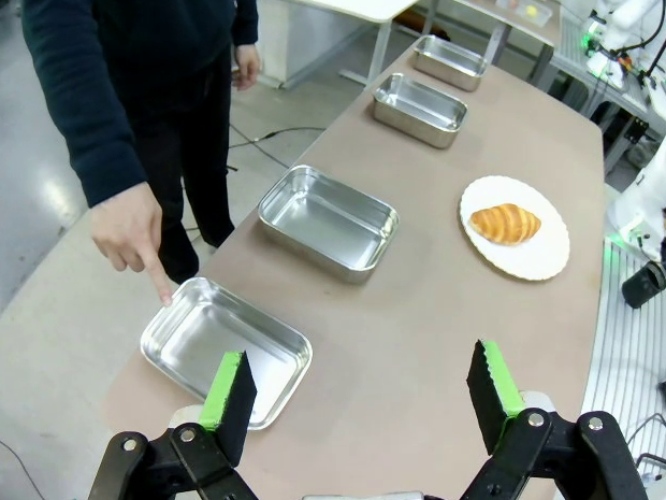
### Give me the range from the camera to the point at [386, 367]. Answer in feet. Return JSON.
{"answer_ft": 1.6}

### how far between the point at [205, 479] and the point at [277, 111]
Answer in feet. Return JSON.
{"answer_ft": 7.0}

### Report the point-to-point distance between the point at [208, 308] and the point at [386, 367]. Answer in feet. Return JSON.
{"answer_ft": 0.8}

### the depth at the point at [314, 41]? Answer in feet. Return JSON.
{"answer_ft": 6.9}

### Based on this photo, what's the distance between the point at [625, 174] and the point at [545, 28]? Answer in feet. Return JSON.
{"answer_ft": 4.1}

### Say the depth of the point at [625, 174]. Answer in feet. Return JSON.
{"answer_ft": 6.6}

### How far is the point at [277, 111] from me, looking through this camera? Answer in feet. Return JSON.
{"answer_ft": 6.7}

